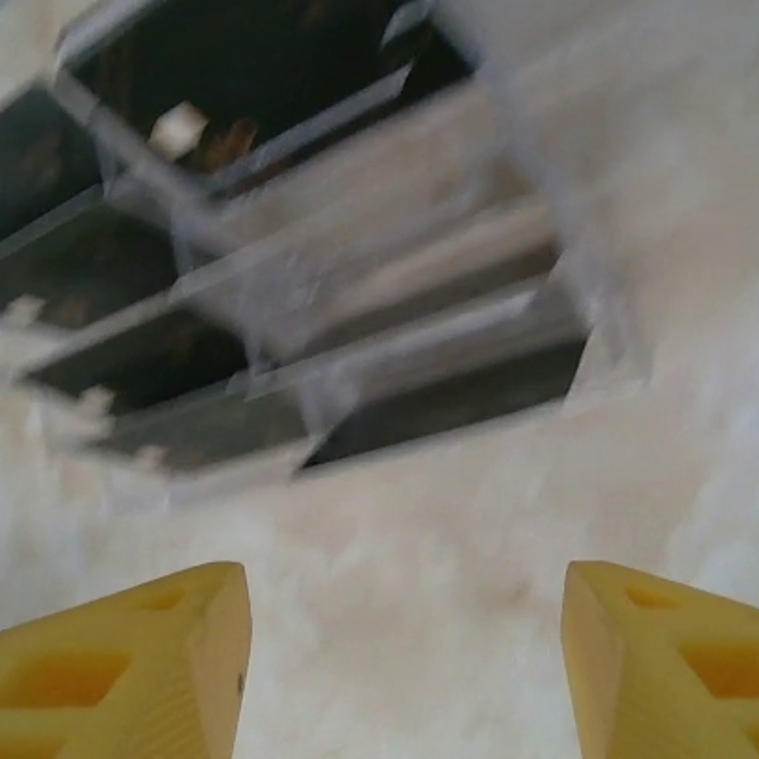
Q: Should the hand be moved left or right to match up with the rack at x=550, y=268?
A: Going by the photo, right.
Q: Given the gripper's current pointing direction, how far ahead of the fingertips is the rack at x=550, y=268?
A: About 14.5 cm along the axis.
